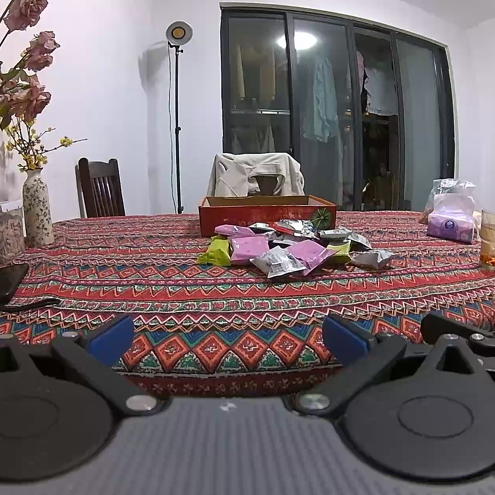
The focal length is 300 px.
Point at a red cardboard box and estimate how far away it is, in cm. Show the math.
Pixel: (254, 209)
Opposite edges: (199, 217), (336, 208)
Size in the image = sqrt((336 - 199)^2 + (217 - 208)^2) = 137 px
Real size ≈ 32.5 cm
Distance = focal length * real size / size in the image = 300 * 32.5 / 137 = 71.2 cm
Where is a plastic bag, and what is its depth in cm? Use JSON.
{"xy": [444, 186], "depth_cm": 77.2}
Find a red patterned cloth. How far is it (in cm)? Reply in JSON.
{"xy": [216, 330], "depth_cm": 29.1}
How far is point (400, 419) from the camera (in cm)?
4.6
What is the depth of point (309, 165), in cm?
261.7
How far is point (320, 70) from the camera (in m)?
2.178
